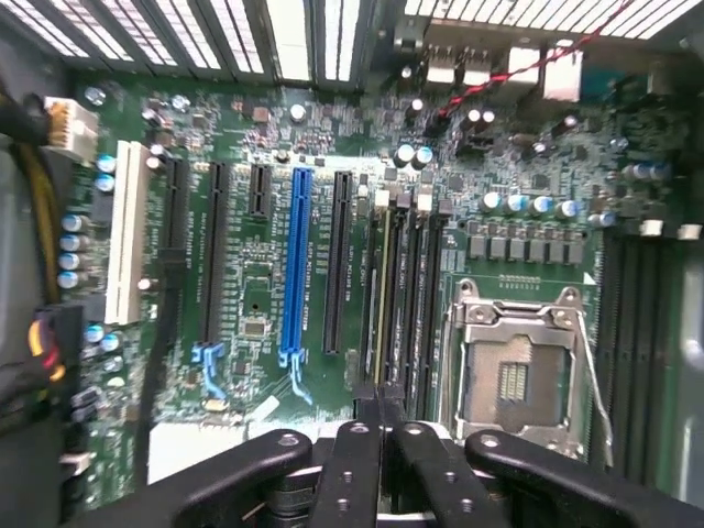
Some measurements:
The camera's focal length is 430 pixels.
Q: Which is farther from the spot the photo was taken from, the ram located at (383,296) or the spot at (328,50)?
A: The ram located at (383,296)
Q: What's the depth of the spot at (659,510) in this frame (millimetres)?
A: ~76 mm
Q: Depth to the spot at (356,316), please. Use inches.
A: ~8.7 in
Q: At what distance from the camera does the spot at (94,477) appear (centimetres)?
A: ~21.5 cm
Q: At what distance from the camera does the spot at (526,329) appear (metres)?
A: ~0.222 m
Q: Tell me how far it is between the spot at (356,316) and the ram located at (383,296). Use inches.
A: ~0.7 in
